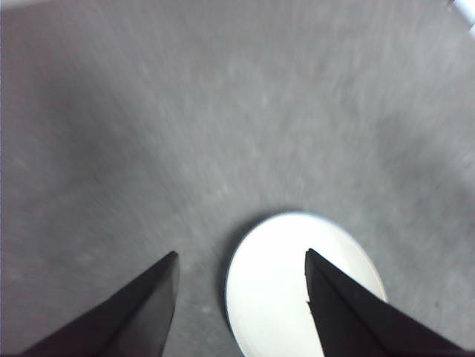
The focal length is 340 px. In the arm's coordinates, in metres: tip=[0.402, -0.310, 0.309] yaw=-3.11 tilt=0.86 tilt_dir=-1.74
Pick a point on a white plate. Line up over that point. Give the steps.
White plate: pixel (271, 321)
Spot straight below the gripper: (185, 324)
Error right in the image ≈ 0.097 m
Error up in the image ≈ 0.005 m
Image right, in the arm's axes = (cos(yaw), sin(yaw)) = (cos(-3.11), sin(-3.11)) = (-1.000, -0.032)
Image up, in the arm's axes = (-sin(yaw), cos(yaw)) = (0.032, -1.000)
Move = error right × image right + error up × image up = 0.097 × (-1.000, -0.032) + 0.005 × (0.032, -1.000) = (-0.097, -0.008) m
New position = tip + move = (0.402, -0.310) + (-0.097, -0.008) = (0.305, -0.318) m
Length of the move = √((-0.097)² + (-0.008)²) = 0.097 m
Lined up to begin with (within 0.02 m)? 0.097 ≥ 0.02, so no
